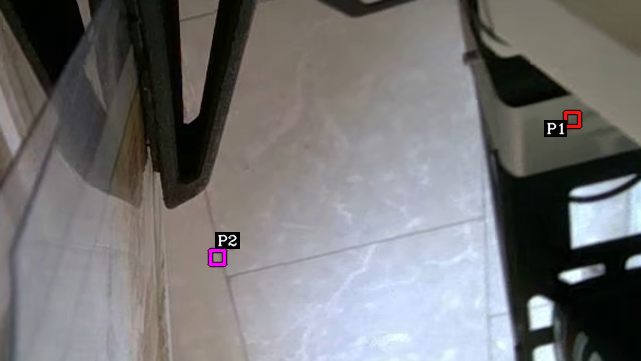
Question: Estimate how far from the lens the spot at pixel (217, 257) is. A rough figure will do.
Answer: About 1.5 m

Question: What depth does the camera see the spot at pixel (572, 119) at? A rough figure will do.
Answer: About 0.5 m

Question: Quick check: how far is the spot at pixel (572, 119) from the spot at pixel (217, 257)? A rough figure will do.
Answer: About 1.1 m

